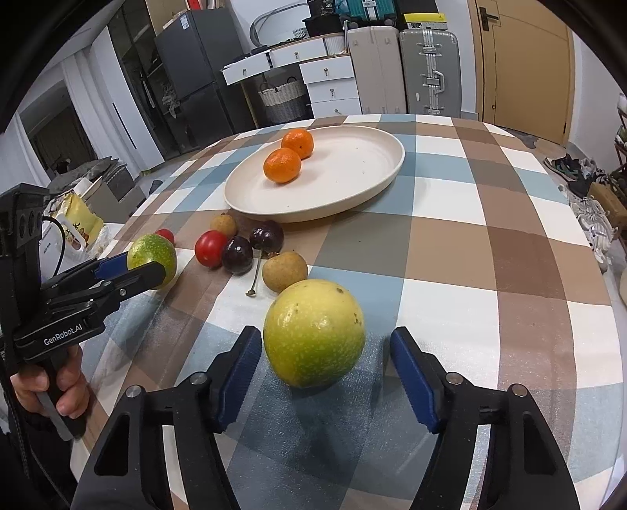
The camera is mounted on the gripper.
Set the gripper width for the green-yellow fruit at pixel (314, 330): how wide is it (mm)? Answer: I'd estimate 44 millimeters.
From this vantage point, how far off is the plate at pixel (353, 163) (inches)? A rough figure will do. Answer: Maybe 10 inches.
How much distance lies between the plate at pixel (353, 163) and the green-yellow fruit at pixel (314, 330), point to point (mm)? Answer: Around 217 millimeters.
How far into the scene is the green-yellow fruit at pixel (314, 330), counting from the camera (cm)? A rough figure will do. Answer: Approximately 9 centimeters.
